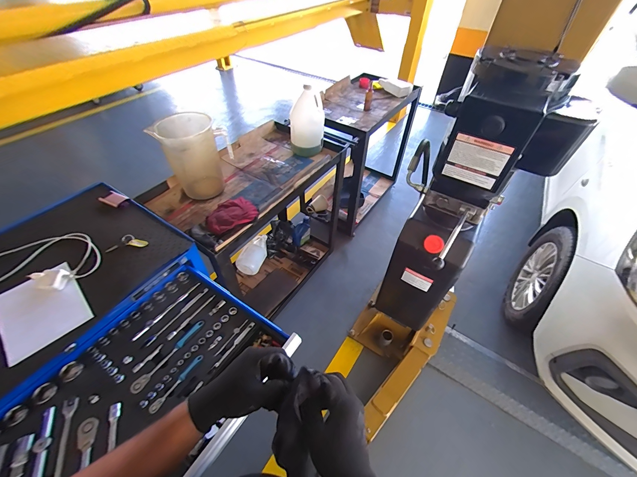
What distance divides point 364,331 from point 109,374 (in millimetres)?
1227

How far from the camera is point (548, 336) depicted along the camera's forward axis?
47.85 inches

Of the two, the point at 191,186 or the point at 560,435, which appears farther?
the point at 560,435

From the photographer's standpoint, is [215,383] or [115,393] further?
[115,393]

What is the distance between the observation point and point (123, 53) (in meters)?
1.560

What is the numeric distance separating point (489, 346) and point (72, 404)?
1.916 metres

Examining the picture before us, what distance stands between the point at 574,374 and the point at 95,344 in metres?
1.605

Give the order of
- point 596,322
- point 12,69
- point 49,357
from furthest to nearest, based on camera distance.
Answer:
point 12,69 > point 596,322 > point 49,357

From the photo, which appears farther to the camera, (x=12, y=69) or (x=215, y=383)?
(x=12, y=69)

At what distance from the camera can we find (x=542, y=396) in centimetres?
142.1

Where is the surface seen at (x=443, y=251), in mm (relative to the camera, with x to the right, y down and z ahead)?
(284, 29, 628)

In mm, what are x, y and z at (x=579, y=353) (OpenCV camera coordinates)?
(999, 441, 1059)

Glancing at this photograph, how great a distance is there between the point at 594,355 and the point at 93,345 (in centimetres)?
158.7

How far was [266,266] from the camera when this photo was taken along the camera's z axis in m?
1.872

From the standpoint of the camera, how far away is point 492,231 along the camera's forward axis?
226.8 centimetres

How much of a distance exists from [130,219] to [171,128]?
1.462 ft

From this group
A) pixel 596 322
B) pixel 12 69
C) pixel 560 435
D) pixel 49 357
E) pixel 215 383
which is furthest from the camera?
pixel 12 69

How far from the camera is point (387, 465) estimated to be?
50.57 inches

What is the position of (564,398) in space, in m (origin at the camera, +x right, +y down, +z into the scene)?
(1.018, 0.661, 1.146)

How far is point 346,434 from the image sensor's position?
1.144ft

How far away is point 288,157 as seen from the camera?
134.8cm

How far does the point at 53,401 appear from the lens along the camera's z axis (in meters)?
0.591

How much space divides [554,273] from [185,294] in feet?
5.326
